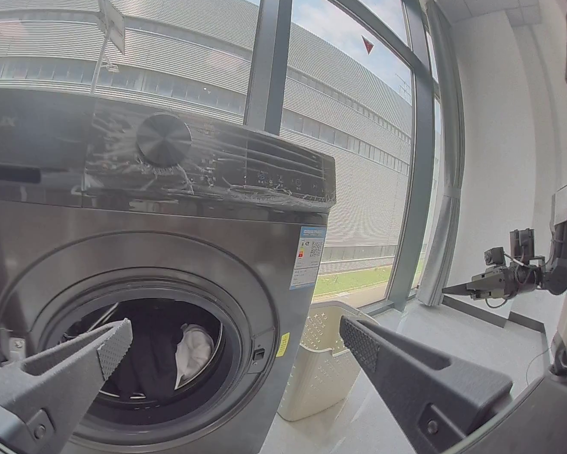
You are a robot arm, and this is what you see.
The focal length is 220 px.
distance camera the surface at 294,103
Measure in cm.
Approx. 95.4 centimetres.
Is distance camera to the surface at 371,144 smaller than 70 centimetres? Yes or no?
No.
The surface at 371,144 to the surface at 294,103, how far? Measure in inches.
Approx. 25.6 inches.
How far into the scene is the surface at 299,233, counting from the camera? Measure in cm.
Approx. 37.5 centimetres.
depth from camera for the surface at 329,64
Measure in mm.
Approx. 1051 millimetres.
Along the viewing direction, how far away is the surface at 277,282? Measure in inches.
Approx. 14.6 inches.
